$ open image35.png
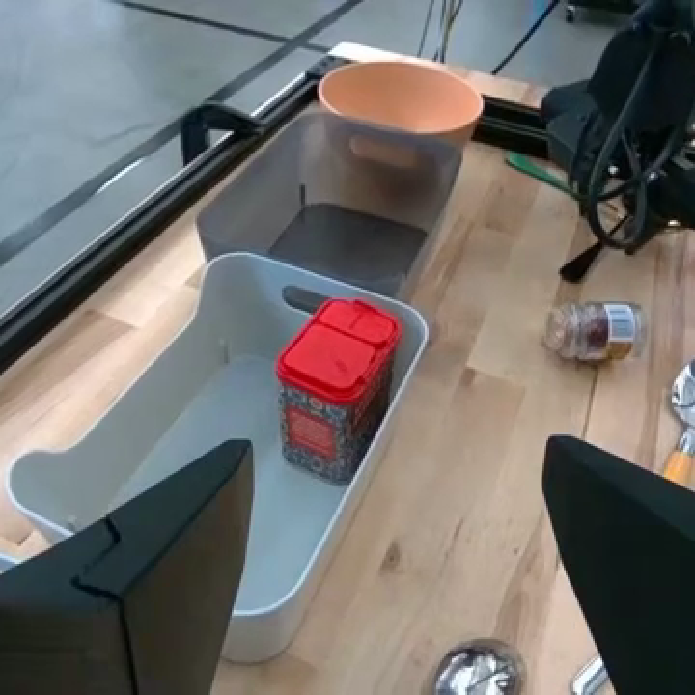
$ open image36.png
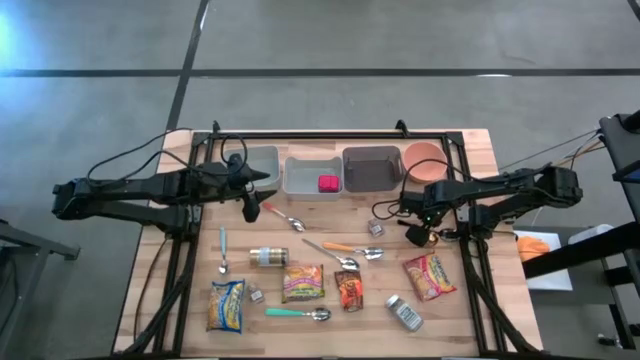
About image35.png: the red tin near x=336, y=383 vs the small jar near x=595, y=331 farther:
the small jar
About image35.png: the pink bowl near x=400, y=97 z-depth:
63.2 cm
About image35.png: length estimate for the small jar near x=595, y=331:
6.2 cm
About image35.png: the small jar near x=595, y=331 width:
4.1 cm
